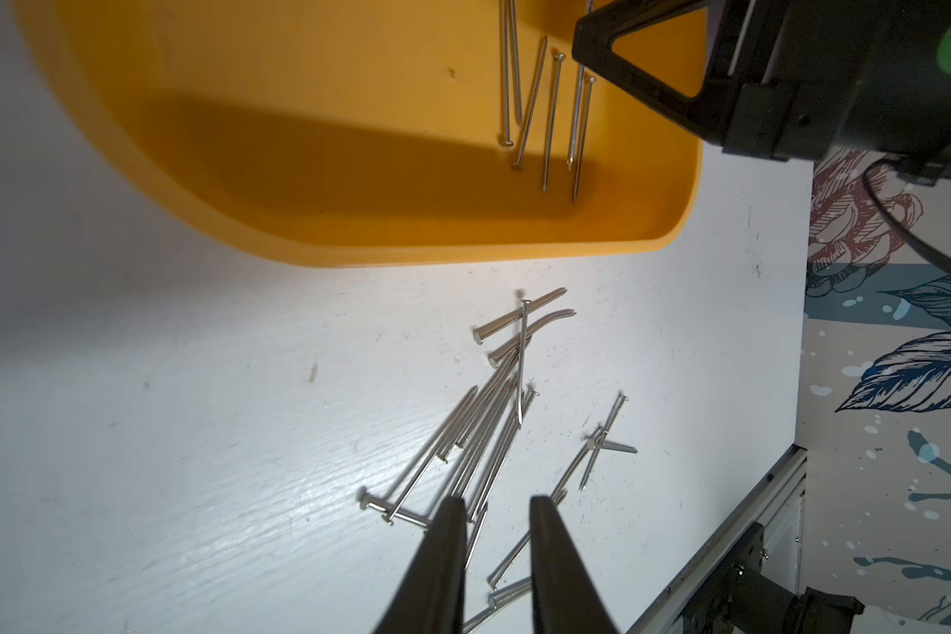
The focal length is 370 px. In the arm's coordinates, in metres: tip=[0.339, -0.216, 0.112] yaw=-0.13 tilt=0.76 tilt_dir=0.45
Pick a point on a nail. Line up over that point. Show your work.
Nail: pixel (524, 131)
Going straight down, the gripper lands at: (372, 404)
Error right in the picture ≈ 0.086 m
Error up in the picture ≈ 0.130 m
Picture right, in the arm's axes = (cos(yaw), sin(yaw)) = (cos(-0.13), sin(-0.13)) = (0.992, -0.130)
Picture up, in the arm's axes = (-sin(yaw), cos(yaw)) = (0.130, 0.992)
Move = error right · picture right + error up · picture up = 0.086 · (0.992, -0.130) + 0.130 · (0.130, 0.992) = (0.102, 0.118) m
New position = tip + move = (0.339, -0.216) + (0.102, 0.118) = (0.441, -0.098) m
Distance to move = √(0.102² + 0.118²) = 0.156 m
Lined up to begin with (within 0.02 m)? 0.156 ≥ 0.02, so no
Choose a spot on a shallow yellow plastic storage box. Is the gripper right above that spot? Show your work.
Shallow yellow plastic storage box: pixel (295, 109)
Going straight down, the gripper lands at: (372, 404)
Error right in the picture ≈ -0.027 m
Error up in the picture ≈ 0.116 m
Picture right, in the arm's axes = (cos(yaw), sin(yaw)) = (cos(-0.13), sin(-0.13)) = (0.992, -0.130)
Picture up, in the arm's axes = (-sin(yaw), cos(yaw)) = (0.130, 0.992)
Move = error right · picture right + error up · picture up = -0.027 · (0.992, -0.130) + 0.116 · (0.130, 0.992) = (-0.012, 0.119) m
New position = tip + move = (0.339, -0.216) + (-0.012, 0.119) = (0.327, -0.097) m
Distance to move = √((-0.012)² + 0.119²) = 0.120 m
Lined up (within 0.02 m)? 0.120 ≥ 0.02, so no
